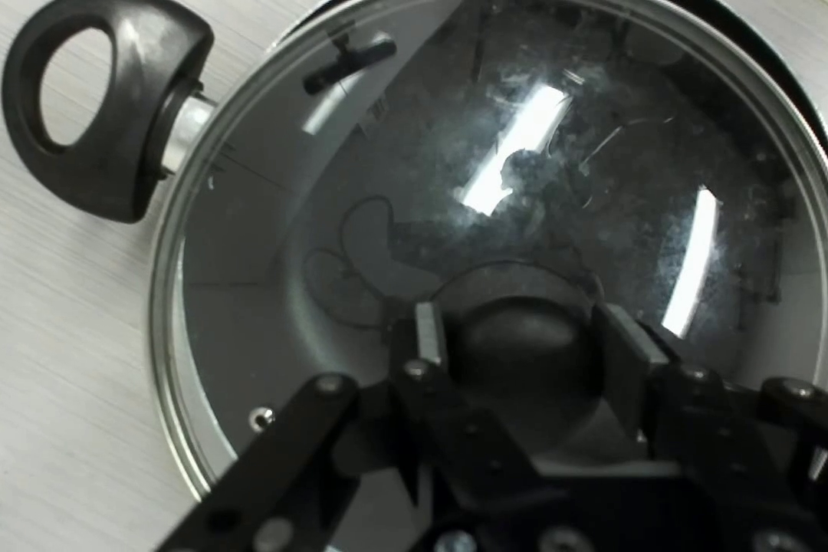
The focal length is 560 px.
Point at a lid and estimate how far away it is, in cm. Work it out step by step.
Pixel: (470, 152)
Edges: (155, 266), (826, 160)
Size in the image = √((826 − 155)² + (266 − 160)²) = 679 px
Real size ≈ 23.8 cm
Depth = focal length × real size / size in the image = 560 × 23.8 / 679 = 19.6 cm
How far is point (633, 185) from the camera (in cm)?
20.1
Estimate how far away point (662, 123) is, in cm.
20.0
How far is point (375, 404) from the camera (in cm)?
12.2
